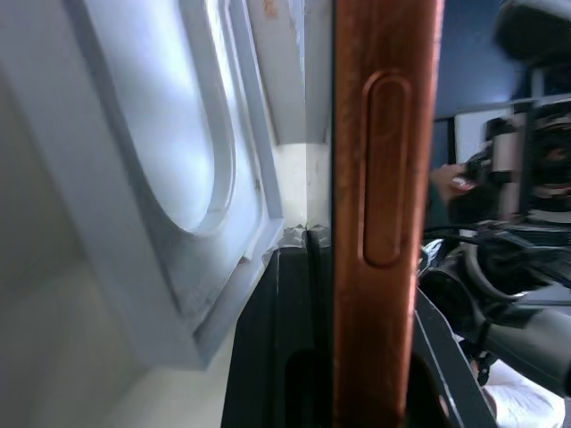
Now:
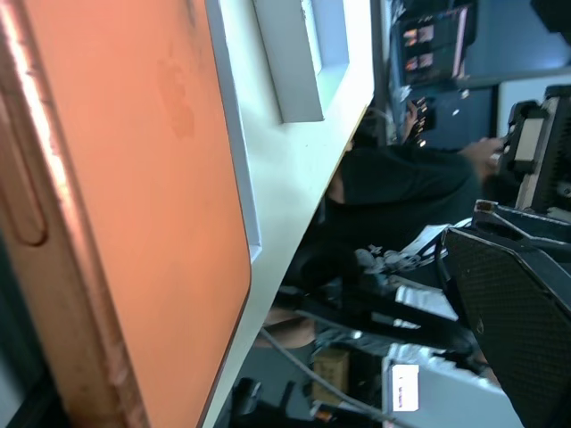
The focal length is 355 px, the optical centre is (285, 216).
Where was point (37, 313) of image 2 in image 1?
moved
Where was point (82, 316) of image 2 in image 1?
moved
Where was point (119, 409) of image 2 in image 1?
moved
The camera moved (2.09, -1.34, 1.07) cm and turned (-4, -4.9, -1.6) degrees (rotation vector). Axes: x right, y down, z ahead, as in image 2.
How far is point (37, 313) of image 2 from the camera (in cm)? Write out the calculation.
In image 1: it moved, so can't triangulate
Depth ~ 5.5 cm
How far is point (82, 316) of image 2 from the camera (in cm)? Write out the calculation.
In image 1: it moved, so can't triangulate
Depth ~ 5.6 cm
